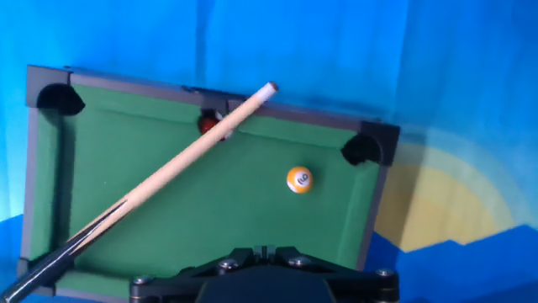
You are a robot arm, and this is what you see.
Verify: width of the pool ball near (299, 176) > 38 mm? no
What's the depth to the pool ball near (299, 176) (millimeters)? ~361 mm
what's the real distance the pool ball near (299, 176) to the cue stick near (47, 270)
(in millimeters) ~258 mm
